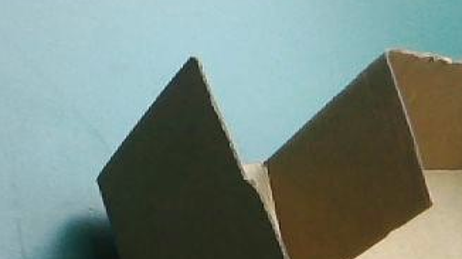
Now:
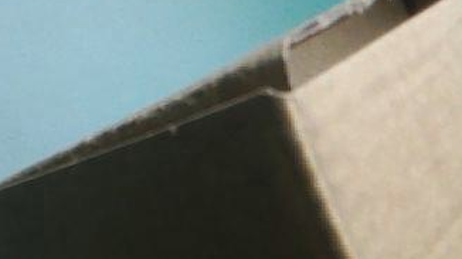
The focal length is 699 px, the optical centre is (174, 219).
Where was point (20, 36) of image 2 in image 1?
[324, 43]
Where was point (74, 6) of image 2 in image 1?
[363, 27]
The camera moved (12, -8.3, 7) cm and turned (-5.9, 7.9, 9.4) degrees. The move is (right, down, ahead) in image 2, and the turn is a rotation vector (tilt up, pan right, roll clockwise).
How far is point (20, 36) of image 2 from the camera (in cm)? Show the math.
Match in image 1: (324, 43)
Lens distortion: small
Without the rotation = (324, 43) rotated by (5.9, -7.9, -9.4) degrees = (192, -47)
Shift in x = 192 - 20 = 172 px
Pixels from centre = 192 - 174 = 18 px
Depth = (focal length · move right - pixels from centre · move ahead) / shift = (699 · 12 - 18 · 7) / 172 = (8388 - 126) / 172 = 8262 / 172 = 48.0 cm
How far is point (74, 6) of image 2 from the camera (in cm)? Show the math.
Match in image 1: (363, 27)
Lens distortion: small
Without the rotation = (363, 27) rotated by (5.9, -7.9, -9.4) degrees = (228, -68)
Shift in x = 228 - 74 = 154 px
Pixels from centre = 228 - 174 = 54 px
Depth = (focal length · move right - pixels from centre · move ahead) / shift = (699 · 12 - 54 · 7) / 154 = (8388 - 378) / 154 = 8010 / 154 = 52.0 cm
